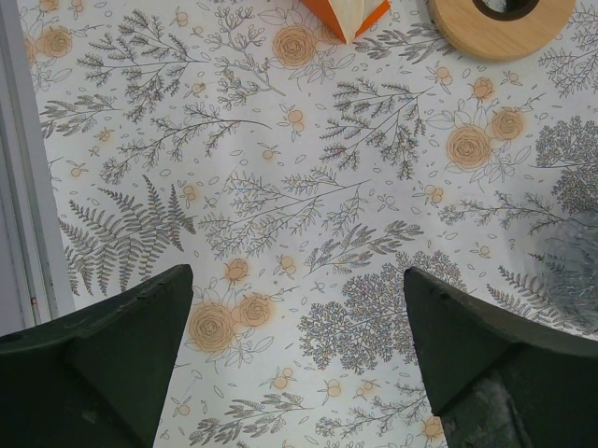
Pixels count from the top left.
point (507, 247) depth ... 32.1 centimetres.
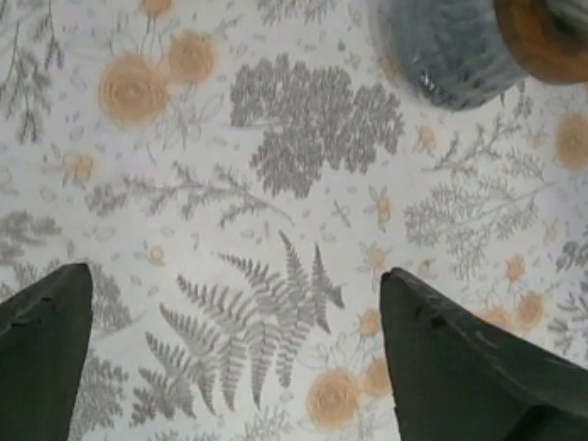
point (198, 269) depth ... 39.1 centimetres.
